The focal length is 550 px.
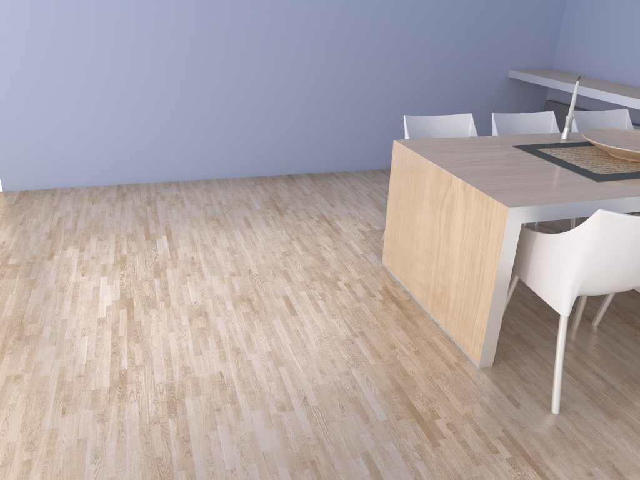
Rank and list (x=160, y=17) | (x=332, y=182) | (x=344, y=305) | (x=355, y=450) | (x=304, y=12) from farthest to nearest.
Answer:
(x=332, y=182), (x=304, y=12), (x=160, y=17), (x=344, y=305), (x=355, y=450)

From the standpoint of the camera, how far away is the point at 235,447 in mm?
1867

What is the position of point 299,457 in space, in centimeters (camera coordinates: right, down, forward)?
(-7, 72, 184)

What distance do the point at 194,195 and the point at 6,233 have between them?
124cm

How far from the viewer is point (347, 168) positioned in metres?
4.76

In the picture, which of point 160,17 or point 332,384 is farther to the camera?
point 160,17

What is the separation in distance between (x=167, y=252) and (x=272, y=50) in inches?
73.5

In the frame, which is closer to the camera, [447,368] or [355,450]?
[355,450]

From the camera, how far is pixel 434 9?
443 centimetres

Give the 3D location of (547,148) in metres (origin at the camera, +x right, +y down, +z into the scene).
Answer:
(1.16, -0.47, 2.83)

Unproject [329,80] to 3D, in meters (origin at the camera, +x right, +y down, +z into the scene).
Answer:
(0.07, -1.26, 4.40)

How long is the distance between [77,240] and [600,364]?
2848 millimetres

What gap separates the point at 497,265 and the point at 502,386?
0.50 m

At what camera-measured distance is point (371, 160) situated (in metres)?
4.80

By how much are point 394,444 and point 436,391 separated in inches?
13.8

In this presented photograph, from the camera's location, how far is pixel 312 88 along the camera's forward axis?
14.4ft

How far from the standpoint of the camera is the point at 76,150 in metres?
4.03

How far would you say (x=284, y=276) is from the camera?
9.79 feet

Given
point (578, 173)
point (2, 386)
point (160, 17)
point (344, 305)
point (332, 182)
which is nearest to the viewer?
point (2, 386)

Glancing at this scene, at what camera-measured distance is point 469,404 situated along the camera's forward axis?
2.11 meters

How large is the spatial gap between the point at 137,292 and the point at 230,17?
88.3 inches

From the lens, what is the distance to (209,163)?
4.37 meters

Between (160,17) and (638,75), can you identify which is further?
(638,75)
